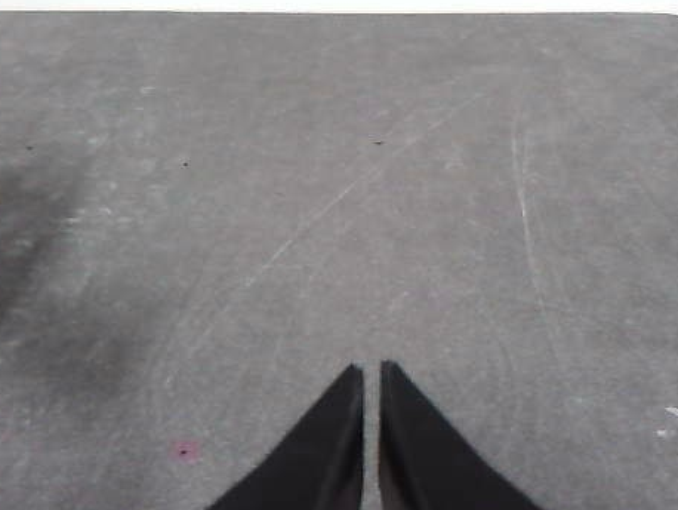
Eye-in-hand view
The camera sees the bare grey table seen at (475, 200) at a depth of 39.3 cm.
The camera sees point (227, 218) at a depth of 37.5 cm.
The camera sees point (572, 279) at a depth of 33.5 cm.
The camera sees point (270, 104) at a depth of 49.8 cm.
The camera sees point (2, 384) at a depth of 27.7 cm.
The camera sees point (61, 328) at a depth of 30.3 cm.
